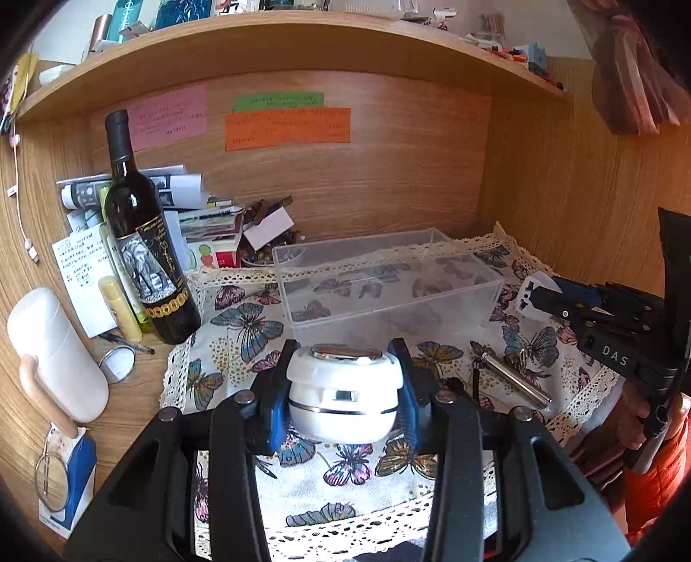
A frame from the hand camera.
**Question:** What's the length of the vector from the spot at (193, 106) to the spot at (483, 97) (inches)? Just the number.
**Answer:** 21.7

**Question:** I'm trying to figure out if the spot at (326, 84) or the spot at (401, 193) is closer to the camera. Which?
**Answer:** spot at (326, 84)

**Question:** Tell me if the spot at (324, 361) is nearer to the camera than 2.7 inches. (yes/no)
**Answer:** no

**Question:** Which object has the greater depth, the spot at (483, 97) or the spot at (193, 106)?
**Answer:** spot at (483, 97)

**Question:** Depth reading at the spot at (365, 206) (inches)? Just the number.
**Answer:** 19.0

